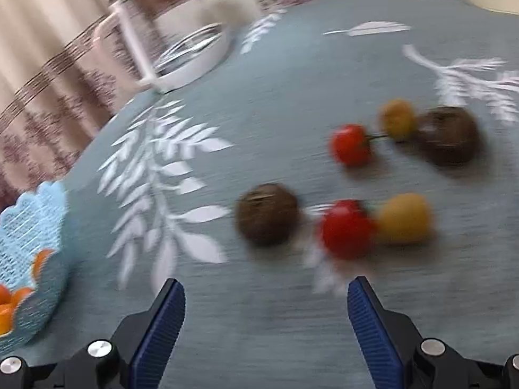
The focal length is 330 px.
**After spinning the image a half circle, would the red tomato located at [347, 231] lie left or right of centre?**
Left.

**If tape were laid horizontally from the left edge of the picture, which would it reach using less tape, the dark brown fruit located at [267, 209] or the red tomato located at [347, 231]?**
The dark brown fruit.

